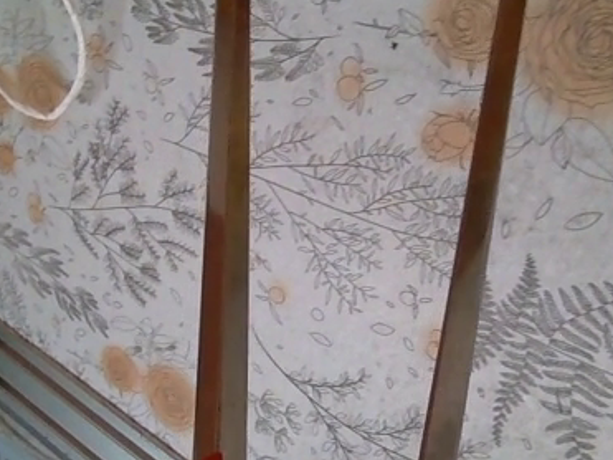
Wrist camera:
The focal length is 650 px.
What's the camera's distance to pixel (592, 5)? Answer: 20.3 centimetres
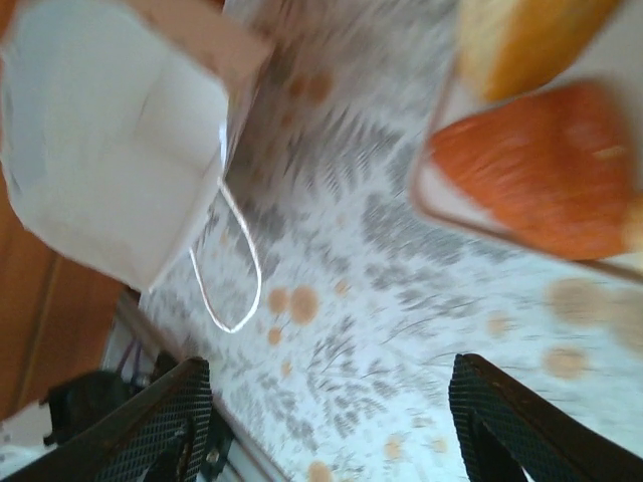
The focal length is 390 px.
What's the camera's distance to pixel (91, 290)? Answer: 69.2 centimetres
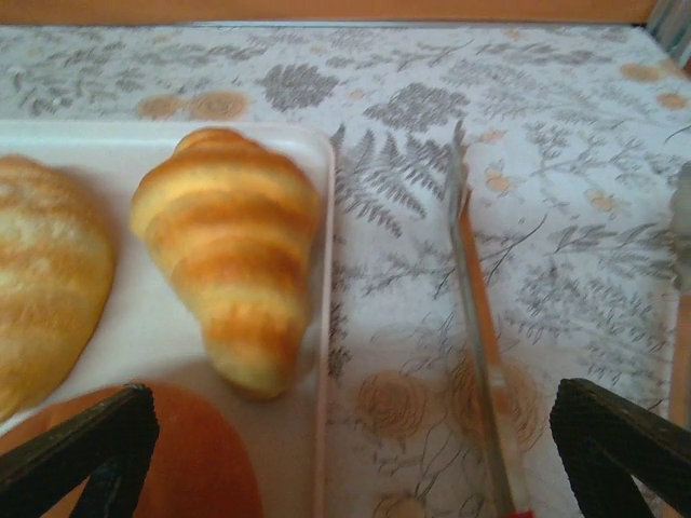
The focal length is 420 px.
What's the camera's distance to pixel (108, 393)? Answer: 12.6 centimetres
